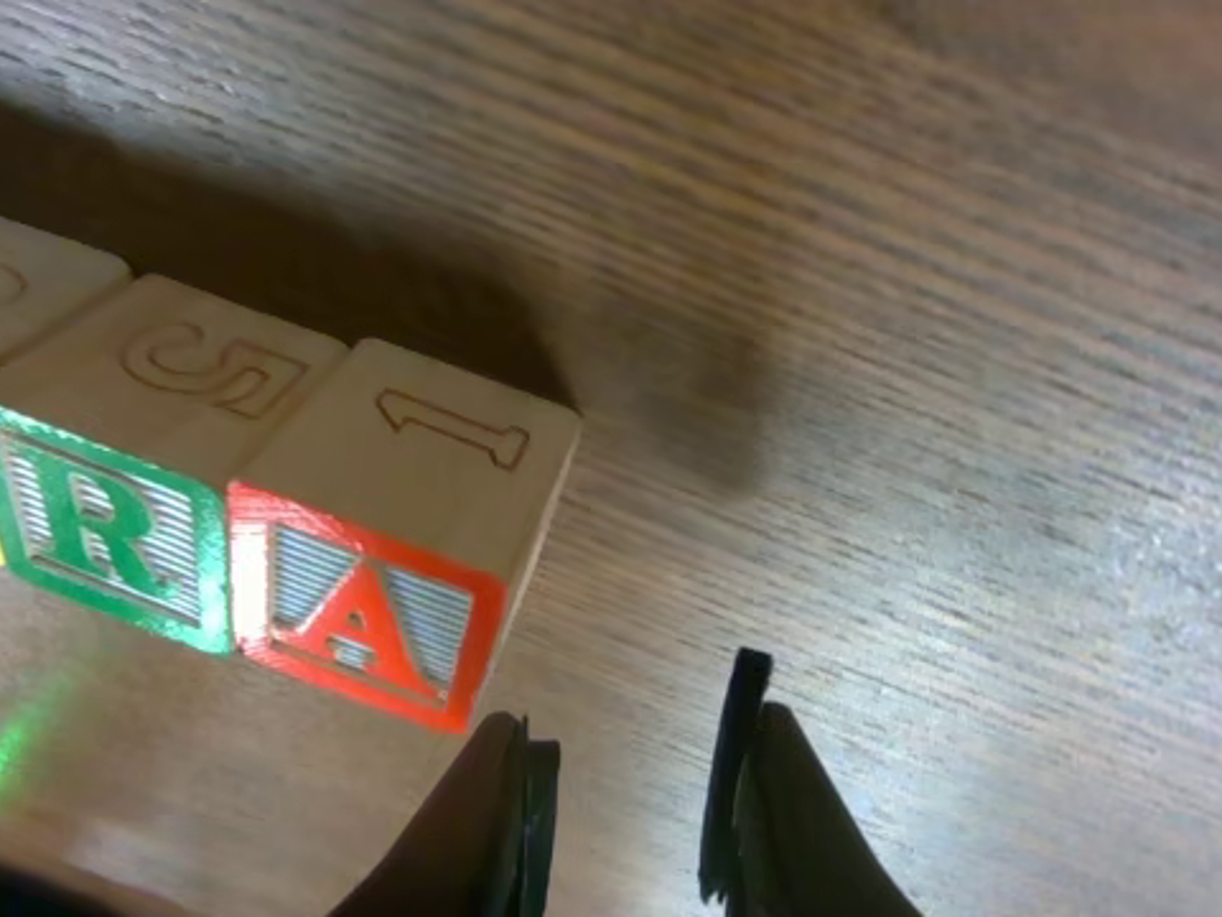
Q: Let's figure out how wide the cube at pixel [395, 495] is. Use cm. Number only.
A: 3.1
